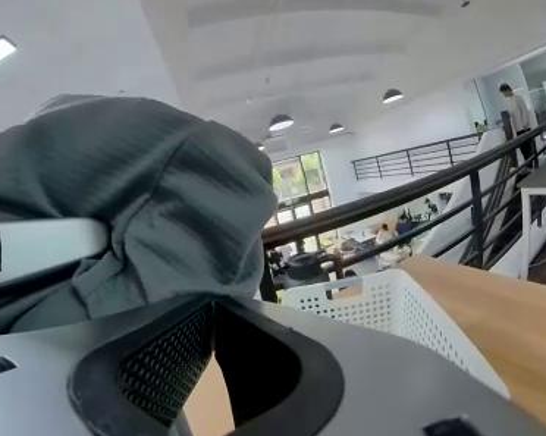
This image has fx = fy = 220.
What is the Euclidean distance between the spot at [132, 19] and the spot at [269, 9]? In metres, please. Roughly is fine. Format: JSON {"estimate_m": 2.00}
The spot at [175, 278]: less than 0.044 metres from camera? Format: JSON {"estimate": false}
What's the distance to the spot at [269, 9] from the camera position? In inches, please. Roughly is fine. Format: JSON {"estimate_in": 98}
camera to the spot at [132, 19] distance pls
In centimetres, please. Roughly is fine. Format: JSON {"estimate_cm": 177}
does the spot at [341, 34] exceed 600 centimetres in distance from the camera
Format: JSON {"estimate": false}
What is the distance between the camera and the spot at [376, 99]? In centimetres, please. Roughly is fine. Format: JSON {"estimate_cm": 591}
